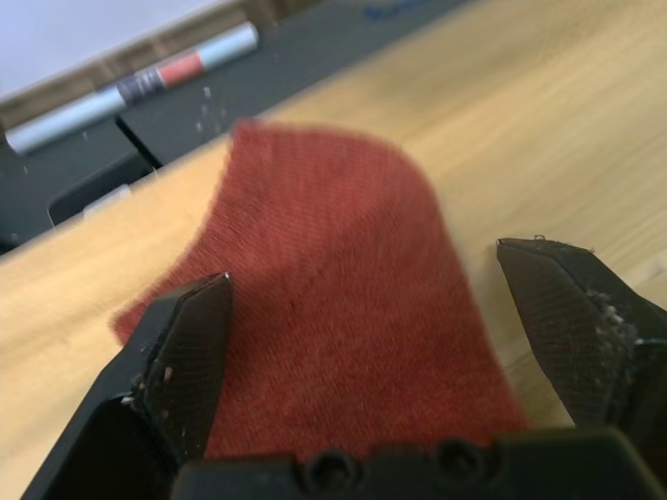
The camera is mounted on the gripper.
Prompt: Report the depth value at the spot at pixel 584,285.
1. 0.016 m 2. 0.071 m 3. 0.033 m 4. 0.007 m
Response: 2

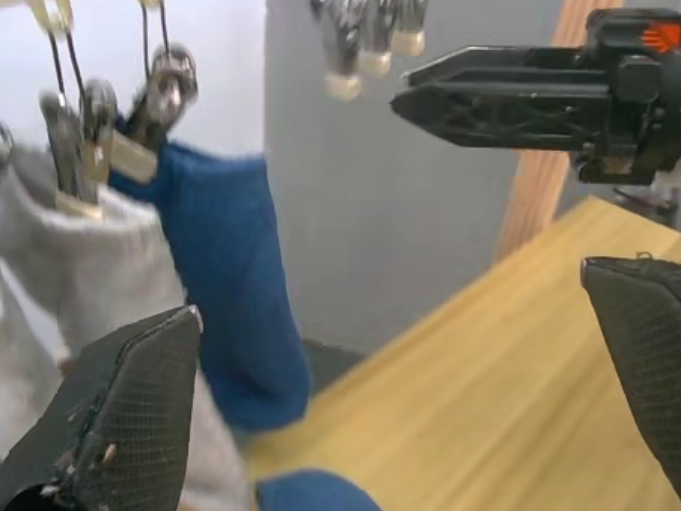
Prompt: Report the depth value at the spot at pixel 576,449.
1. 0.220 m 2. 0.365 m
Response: 2

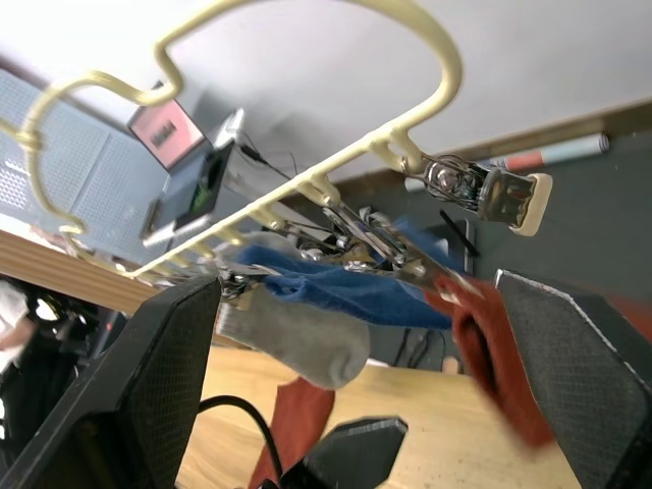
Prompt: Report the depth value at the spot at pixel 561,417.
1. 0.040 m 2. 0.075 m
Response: 2

